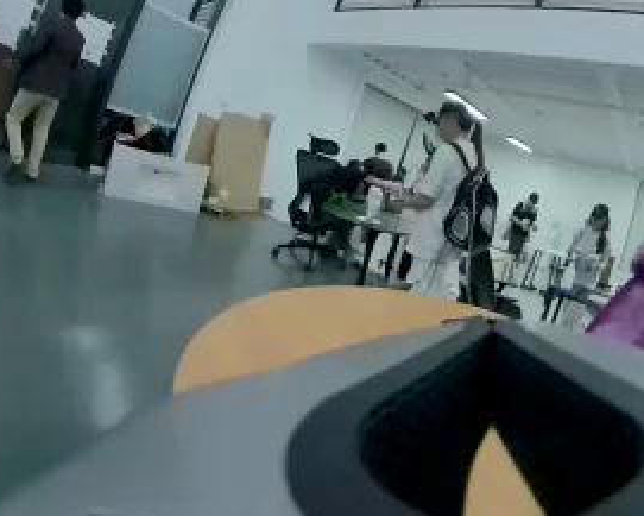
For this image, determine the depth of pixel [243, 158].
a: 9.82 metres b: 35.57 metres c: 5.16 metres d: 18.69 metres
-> c
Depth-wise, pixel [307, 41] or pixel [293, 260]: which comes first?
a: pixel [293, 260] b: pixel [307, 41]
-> a
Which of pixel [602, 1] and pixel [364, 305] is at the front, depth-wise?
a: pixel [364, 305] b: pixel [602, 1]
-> a
